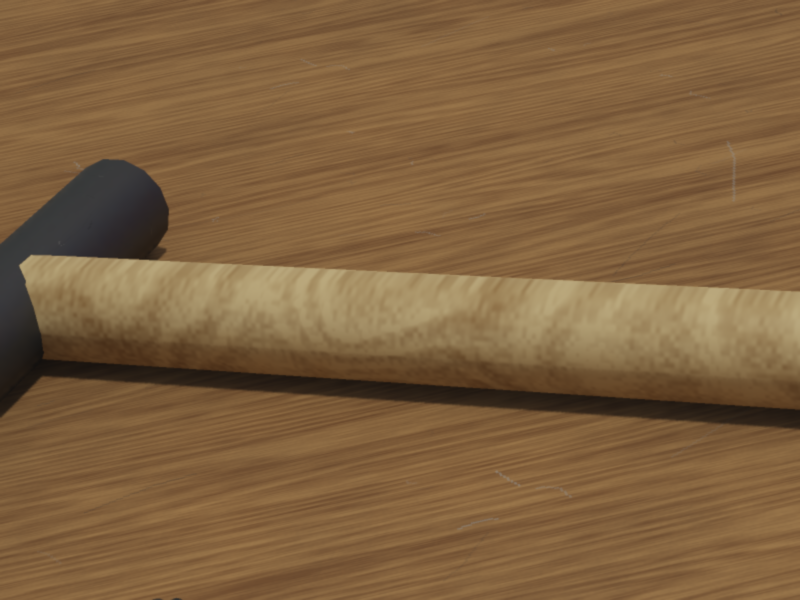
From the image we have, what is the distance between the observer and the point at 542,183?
0.66 meters

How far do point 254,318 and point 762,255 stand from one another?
12.5cm

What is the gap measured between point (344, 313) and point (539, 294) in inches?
1.76

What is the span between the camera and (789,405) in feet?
1.73

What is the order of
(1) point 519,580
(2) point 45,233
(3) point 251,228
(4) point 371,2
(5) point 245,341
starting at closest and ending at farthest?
(1) point 519,580, (5) point 245,341, (2) point 45,233, (3) point 251,228, (4) point 371,2

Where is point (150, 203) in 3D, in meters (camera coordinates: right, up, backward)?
(-0.063, 0.024, -0.636)

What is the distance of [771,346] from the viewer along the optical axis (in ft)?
1.70

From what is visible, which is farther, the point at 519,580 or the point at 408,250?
the point at 408,250

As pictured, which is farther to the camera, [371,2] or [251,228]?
[371,2]

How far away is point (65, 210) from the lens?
0.62 metres

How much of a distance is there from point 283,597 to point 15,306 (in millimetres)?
123

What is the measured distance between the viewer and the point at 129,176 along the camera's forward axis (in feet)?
2.09

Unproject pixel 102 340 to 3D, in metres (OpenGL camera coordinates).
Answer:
(-0.069, -0.009, -0.583)

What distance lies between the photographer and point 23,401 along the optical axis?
58.7 centimetres

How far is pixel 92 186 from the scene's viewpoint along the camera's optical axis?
628mm

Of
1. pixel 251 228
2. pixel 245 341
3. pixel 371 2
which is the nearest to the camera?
pixel 245 341

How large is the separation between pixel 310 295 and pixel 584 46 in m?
0.21

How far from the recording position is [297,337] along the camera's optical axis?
562mm

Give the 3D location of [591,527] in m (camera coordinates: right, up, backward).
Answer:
(0.038, -0.045, -0.504)

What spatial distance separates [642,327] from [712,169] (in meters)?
0.13

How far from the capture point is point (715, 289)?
533 mm
